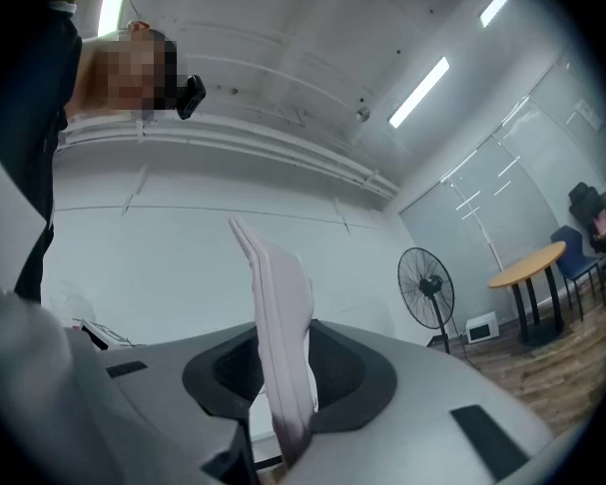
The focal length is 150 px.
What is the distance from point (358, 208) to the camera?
8.098 ft

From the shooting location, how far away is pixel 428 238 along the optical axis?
2.08 meters

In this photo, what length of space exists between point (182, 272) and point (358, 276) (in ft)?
5.51

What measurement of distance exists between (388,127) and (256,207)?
2.75 metres

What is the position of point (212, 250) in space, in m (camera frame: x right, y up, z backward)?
(-0.695, -0.064, -1.044)

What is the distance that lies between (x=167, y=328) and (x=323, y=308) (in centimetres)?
118.4

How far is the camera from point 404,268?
1465 millimetres

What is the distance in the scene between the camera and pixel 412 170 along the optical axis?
2266mm

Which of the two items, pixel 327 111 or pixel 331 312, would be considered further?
pixel 327 111

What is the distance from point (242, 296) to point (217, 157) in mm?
1679

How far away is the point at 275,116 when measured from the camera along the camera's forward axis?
1518 millimetres

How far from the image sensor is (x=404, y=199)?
244.1 cm

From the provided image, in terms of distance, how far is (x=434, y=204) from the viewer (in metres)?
1.99

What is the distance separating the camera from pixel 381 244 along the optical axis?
87.49 inches

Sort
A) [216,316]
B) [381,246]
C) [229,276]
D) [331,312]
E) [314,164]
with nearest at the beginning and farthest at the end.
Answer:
[216,316] → [229,276] → [331,312] → [314,164] → [381,246]

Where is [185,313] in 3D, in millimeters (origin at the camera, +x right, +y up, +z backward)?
(-753, -458, -757)

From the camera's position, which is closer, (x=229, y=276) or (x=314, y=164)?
(x=229, y=276)
